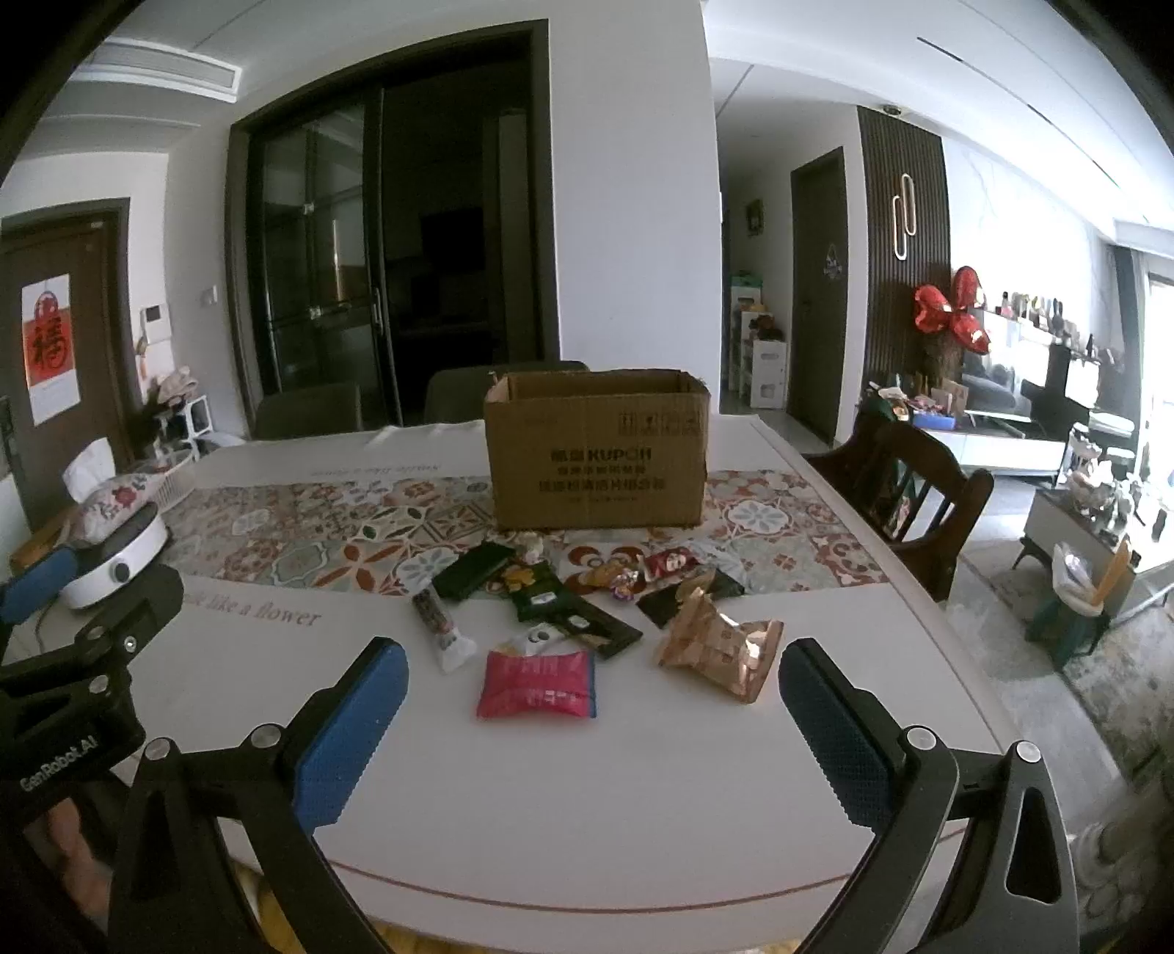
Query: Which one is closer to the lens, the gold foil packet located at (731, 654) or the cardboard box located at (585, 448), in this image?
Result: Looks like the gold foil packet.
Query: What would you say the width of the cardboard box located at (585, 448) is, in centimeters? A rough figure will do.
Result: About 22 cm, judging by the image.
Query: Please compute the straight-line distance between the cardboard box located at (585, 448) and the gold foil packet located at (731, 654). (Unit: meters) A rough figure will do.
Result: About 0.25 m.
